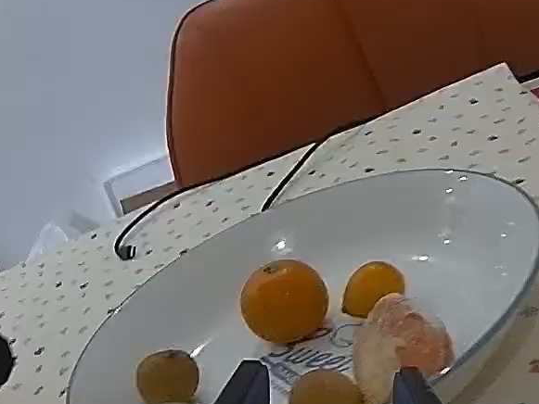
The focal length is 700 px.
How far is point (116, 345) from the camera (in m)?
0.311
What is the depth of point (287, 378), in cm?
28.7
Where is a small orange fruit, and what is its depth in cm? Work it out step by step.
Pixel: (285, 297)
Opposite edges: (245, 321), (323, 282)
Span in the image = √((323 − 245)² + (321 − 282)²) = 87 px
Physical span ≈ 3.9 cm
Depth = focal length × physical span ÷ span in the image = 700 × 3.9 ÷ 87 = 31.4 cm
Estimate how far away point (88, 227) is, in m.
1.863
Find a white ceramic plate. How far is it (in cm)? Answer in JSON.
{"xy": [465, 239], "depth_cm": 30.4}
